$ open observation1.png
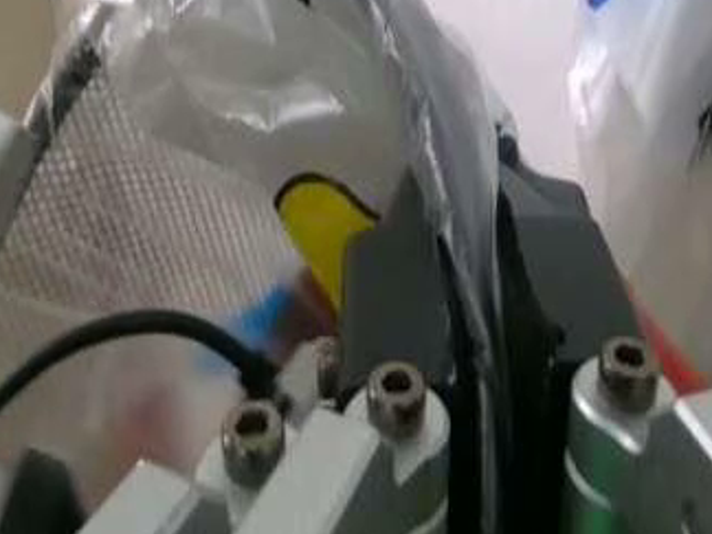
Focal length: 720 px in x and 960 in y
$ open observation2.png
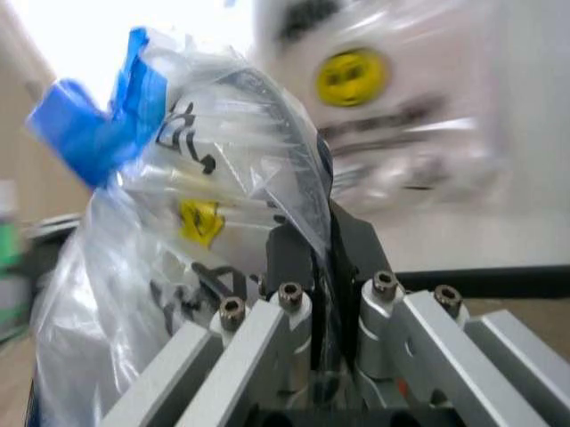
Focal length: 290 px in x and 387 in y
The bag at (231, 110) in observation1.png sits 0.178 metres from the camera.
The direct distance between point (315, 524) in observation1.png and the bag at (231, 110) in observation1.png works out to 0.120 metres.
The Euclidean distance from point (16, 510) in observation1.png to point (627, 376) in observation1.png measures 0.138 metres.
